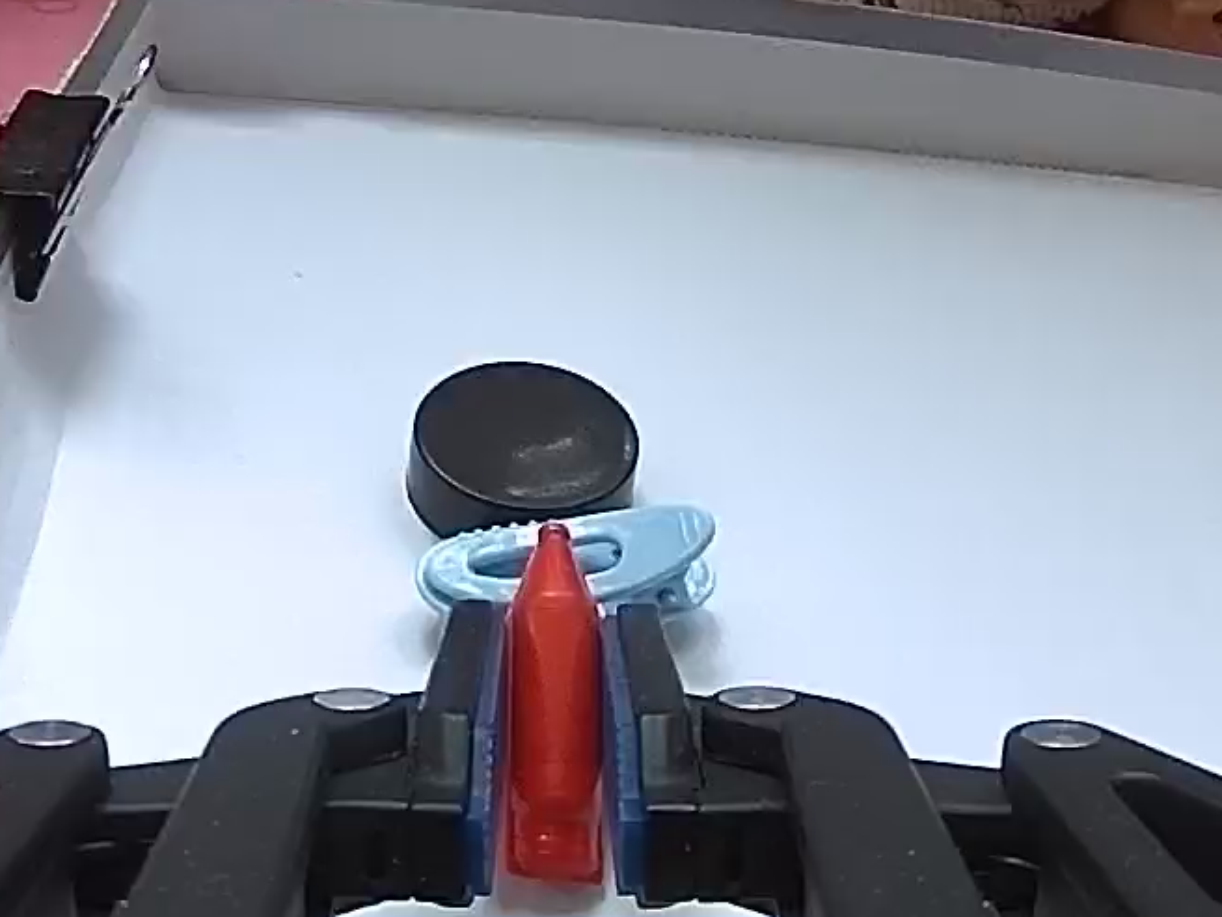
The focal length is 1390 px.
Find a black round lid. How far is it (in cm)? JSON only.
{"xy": [522, 442], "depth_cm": 19.9}
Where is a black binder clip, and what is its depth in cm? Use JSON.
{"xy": [38, 172], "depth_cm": 20.5}
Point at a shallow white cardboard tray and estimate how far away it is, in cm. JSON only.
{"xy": [947, 60], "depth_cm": 30.9}
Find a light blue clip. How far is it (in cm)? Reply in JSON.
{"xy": [630, 554], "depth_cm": 17.4}
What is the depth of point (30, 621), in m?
0.172
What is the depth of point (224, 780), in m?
0.088
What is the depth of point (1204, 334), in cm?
27.1
